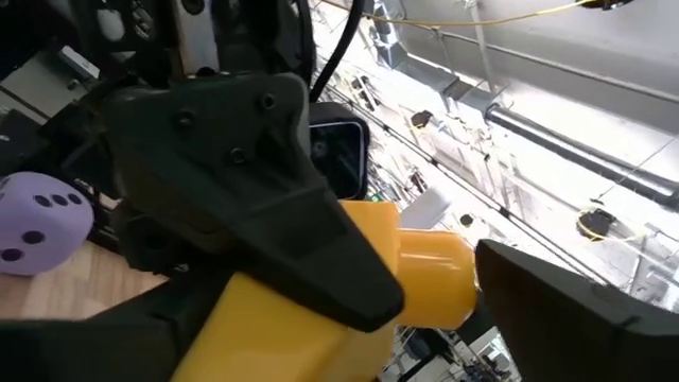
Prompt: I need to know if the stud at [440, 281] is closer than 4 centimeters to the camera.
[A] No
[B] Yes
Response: A

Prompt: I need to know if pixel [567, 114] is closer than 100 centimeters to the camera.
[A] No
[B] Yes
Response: A

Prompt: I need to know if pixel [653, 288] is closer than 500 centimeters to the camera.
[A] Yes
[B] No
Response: A

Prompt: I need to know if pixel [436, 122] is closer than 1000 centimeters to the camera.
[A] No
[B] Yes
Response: B

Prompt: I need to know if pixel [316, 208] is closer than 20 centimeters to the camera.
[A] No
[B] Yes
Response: B

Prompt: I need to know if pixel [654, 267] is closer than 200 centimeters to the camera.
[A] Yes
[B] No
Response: B

